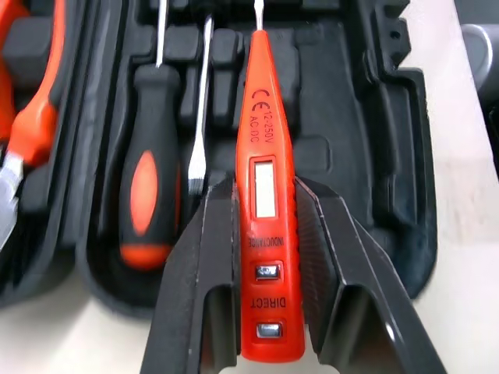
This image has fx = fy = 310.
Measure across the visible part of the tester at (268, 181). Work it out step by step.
Actual size ≈ 1.7 cm
Edges: (235, 183), (294, 181)
Size in pixels = √((294 - 235)² + (183 - 181)²) = 59 px
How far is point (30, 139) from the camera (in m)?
0.129
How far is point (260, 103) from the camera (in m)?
0.106
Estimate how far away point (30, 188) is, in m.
0.123
